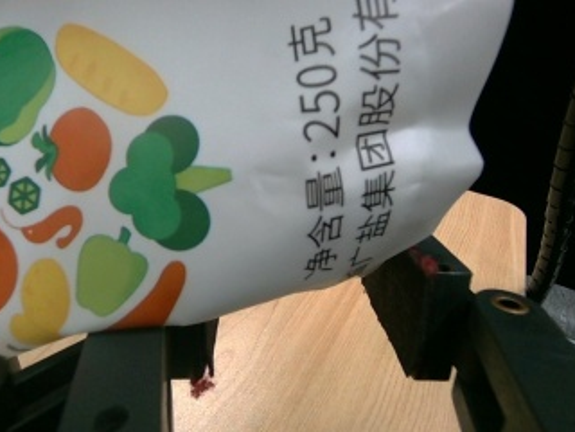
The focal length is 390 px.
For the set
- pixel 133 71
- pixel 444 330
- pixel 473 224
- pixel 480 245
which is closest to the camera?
pixel 133 71

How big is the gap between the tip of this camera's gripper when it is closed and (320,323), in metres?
0.12

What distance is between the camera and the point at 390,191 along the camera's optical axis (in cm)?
6.3

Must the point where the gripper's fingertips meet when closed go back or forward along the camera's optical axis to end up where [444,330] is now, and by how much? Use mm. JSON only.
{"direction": "back", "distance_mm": 38}

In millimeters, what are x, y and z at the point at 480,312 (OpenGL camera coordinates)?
(33, -17, -70)

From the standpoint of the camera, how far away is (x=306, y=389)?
7.28 inches

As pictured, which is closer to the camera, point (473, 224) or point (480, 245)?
point (480, 245)

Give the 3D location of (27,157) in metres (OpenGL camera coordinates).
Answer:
(-0.040, 0.009, -0.057)

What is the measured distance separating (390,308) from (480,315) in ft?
0.07

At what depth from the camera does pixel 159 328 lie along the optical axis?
64 mm

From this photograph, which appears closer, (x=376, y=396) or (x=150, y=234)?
(x=150, y=234)

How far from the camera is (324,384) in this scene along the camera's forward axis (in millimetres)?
189

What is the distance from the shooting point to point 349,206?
62 millimetres

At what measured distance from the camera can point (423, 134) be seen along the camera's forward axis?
0.205 feet

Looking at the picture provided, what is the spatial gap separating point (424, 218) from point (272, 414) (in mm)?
140

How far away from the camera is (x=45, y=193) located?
0.191 feet

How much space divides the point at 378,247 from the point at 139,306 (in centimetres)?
4.1

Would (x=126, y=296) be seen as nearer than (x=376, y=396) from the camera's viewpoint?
Yes

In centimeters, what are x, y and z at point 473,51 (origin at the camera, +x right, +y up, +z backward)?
(2.8, 2.5, -6.1)

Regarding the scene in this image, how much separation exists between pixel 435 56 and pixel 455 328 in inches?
1.93

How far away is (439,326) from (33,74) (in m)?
0.08

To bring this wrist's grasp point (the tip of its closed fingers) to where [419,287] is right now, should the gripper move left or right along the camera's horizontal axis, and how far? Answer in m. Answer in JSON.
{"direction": "right", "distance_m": 0.024}

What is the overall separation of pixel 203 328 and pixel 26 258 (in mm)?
32

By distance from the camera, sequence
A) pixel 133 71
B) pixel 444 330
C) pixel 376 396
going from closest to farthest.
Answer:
pixel 133 71 < pixel 444 330 < pixel 376 396

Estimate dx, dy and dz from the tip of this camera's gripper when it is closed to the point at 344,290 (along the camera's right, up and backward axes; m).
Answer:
(0.034, -0.039, -0.131)

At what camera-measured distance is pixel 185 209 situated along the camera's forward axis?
59 mm

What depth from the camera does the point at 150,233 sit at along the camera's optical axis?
0.196 feet
